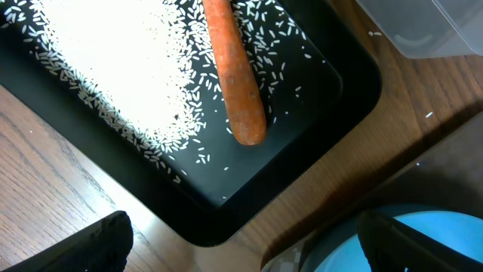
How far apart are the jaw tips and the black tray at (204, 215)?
Looks like 5.3 in.
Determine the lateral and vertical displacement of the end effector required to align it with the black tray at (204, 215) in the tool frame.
Move 1.4 in left and 3.4 in down.
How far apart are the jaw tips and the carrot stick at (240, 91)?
Looks like 4.2 in.
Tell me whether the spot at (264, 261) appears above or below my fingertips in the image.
The spot at (264, 261) appears below the fingertips in the image.
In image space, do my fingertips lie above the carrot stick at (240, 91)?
No.
